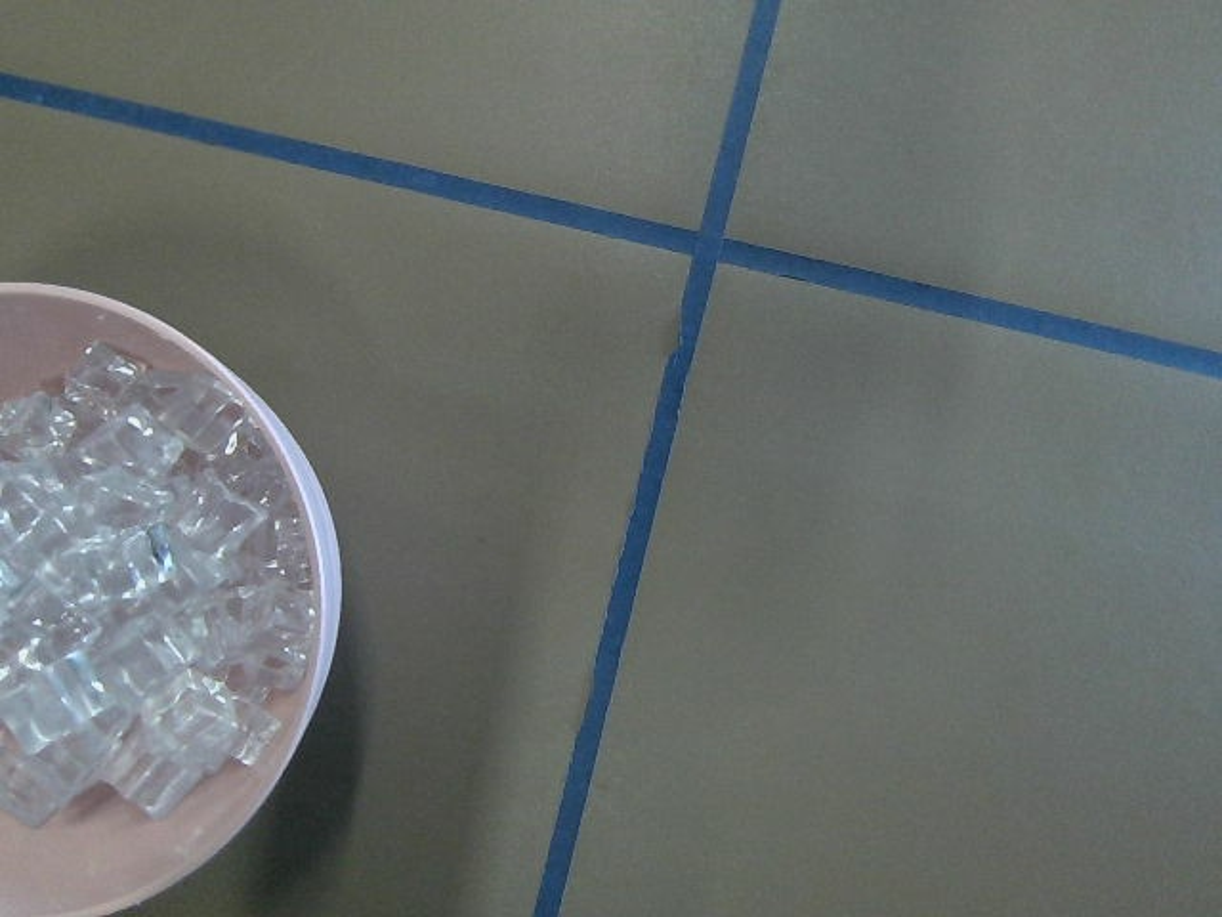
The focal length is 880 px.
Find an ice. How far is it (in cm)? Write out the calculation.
Location: (159, 612)
Edges: (158, 369), (158, 816)
Size in the image = 816 - 369 = 447 px
Physical size ≈ 16.1 cm
Distance from the camera = focal length * physical size / size in the image = 880 * 16.1 / 447 = 31.7 cm
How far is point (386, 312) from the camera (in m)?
0.368
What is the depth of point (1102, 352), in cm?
36.1
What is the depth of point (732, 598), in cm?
36.4
